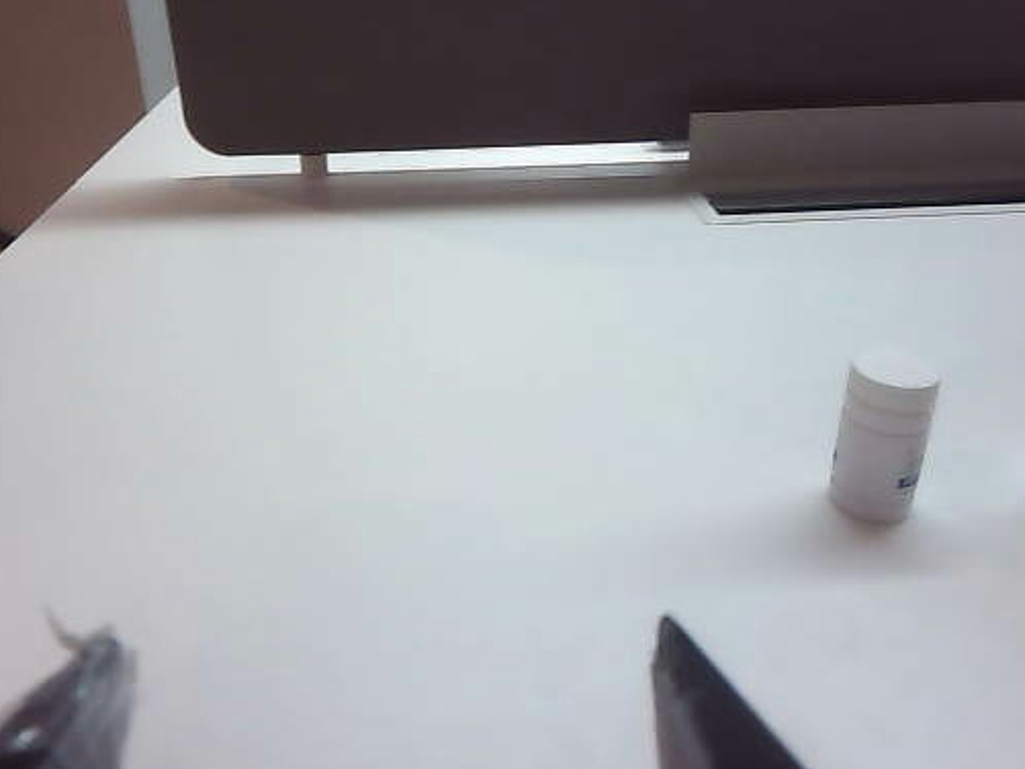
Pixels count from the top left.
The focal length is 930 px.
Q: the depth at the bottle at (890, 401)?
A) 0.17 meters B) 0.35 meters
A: B) 0.35 meters
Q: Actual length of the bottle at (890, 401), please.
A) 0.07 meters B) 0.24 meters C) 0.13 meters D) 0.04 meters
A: A) 0.07 meters
